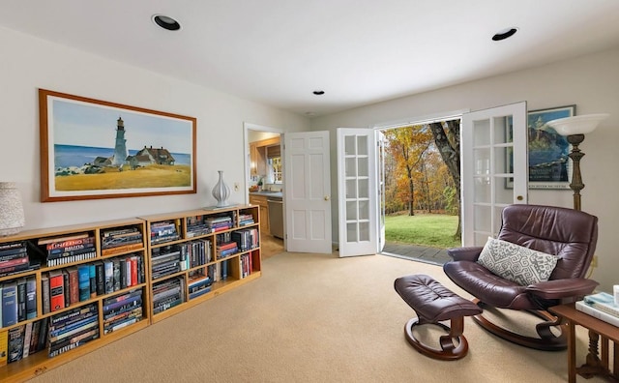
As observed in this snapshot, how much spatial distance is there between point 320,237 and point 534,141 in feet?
9.83

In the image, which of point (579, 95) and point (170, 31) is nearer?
point (170, 31)

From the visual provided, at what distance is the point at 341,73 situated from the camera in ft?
9.24

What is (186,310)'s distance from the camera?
2443 millimetres

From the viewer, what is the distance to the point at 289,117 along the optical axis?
4.41m

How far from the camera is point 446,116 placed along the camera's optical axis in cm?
337

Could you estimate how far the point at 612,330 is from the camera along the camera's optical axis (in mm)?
1273

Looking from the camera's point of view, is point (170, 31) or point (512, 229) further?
point (512, 229)

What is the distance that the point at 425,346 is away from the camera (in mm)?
1783

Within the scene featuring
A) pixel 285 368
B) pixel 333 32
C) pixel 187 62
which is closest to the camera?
pixel 285 368

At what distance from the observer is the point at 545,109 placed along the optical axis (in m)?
2.70

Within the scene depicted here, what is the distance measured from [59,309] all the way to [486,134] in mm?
4366

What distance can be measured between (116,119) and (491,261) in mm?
3697

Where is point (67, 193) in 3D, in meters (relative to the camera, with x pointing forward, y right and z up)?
(2.11, -2.07, -0.02)

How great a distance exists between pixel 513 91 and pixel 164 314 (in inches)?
174

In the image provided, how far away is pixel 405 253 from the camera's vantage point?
407 centimetres

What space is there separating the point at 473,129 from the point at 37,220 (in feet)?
14.6

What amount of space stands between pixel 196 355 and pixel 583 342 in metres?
2.83

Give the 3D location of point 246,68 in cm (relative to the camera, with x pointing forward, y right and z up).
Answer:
(262, -67, 130)

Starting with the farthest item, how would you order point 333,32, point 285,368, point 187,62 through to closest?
point 187,62
point 333,32
point 285,368

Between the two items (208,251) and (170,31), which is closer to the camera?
(170,31)

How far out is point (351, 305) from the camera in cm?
246

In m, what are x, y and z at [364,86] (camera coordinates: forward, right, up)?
(3.26, 0.72, 1.38)
